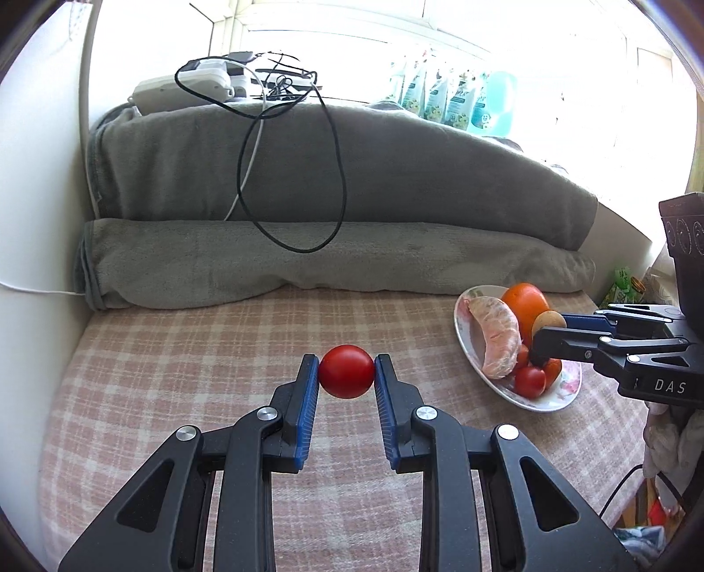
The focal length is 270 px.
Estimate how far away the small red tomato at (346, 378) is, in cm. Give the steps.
Real span ≈ 2.4 cm
Endpoints: (346, 344), (346, 399)
Span in the image = 399 - 344 = 55 px
Distance = focal length · real span / span in the image = 270 · 2.4 / 55 = 11.8 cm
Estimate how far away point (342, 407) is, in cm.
20.5
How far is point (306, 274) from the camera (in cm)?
28.2
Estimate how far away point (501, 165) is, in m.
0.286
